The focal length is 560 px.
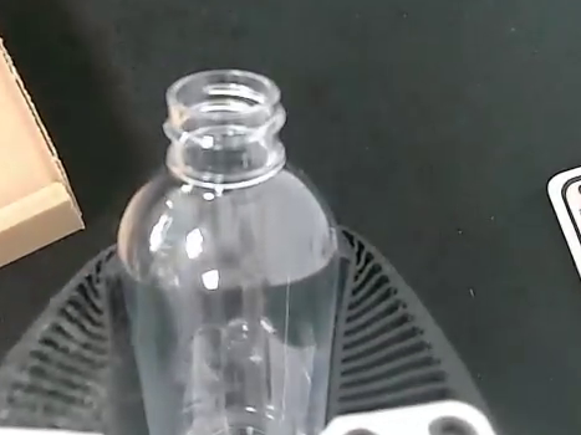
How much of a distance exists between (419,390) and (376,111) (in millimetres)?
188

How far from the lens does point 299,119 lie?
25.2 centimetres

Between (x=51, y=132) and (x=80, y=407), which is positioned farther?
(x=51, y=132)

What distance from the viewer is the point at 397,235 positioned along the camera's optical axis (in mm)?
253

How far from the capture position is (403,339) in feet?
0.330

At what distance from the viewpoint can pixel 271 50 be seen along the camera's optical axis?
0.256 m

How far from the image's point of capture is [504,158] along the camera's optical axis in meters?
0.270

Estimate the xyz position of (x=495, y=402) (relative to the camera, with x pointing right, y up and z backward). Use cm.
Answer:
(8.6, -7.7, -24.8)

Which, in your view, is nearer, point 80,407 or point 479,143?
point 80,407

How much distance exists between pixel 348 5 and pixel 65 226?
0.543 ft

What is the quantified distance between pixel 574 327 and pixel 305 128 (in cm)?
14.8

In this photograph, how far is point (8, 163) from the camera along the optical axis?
222 mm

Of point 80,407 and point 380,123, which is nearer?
point 80,407

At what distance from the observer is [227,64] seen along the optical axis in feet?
0.822

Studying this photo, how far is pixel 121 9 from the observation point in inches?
9.63

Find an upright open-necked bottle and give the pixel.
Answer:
(225, 112)

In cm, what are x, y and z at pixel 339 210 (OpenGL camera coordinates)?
(2.1, 0.3, -24.9)

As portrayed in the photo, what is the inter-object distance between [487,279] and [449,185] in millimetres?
44
